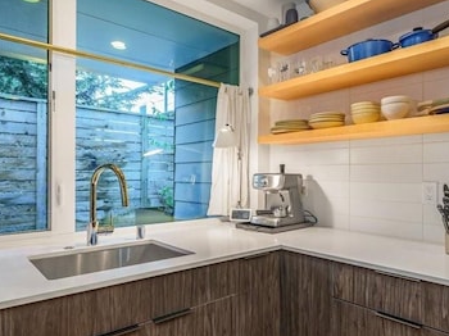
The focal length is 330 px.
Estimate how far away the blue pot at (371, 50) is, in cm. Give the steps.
Edge pixels: (342, 55), (392, 41)
Physical span ≈ 26.7 cm
Span in the image = sqrt((392 - 342)^2 + (55 - 41)^2) = 52 px
Distance from the camera = focal length * physical span / span in the image = 330 * 26.7 / 52 = 169.4 cm
